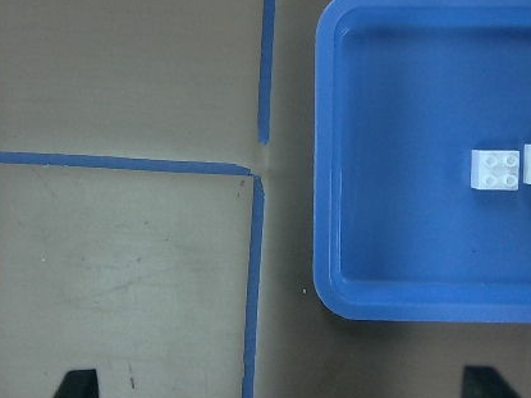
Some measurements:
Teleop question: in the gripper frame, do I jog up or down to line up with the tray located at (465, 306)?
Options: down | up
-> down
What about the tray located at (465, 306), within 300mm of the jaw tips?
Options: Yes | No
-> No
